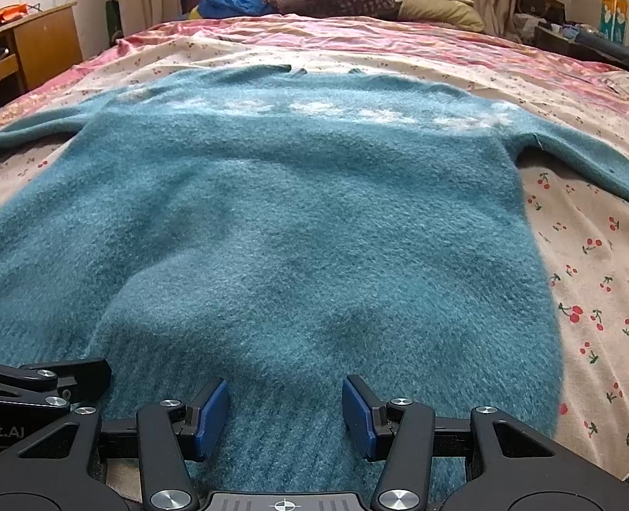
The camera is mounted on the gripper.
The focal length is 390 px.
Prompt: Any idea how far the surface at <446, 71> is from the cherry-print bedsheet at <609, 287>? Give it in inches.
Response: approx. 20.1 inches

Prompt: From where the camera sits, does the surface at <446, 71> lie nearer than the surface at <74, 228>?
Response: no

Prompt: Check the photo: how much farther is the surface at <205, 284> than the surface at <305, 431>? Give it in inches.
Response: approx. 2.2 inches

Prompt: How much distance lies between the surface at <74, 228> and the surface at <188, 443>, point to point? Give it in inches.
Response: approx. 8.9 inches

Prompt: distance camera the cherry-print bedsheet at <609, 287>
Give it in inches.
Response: approx. 9.1 inches

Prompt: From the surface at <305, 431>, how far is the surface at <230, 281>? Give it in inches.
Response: approx. 3.7 inches

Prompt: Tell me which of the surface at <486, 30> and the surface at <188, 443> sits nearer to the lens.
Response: the surface at <188, 443>

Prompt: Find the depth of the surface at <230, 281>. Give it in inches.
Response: approx. 8.2 inches

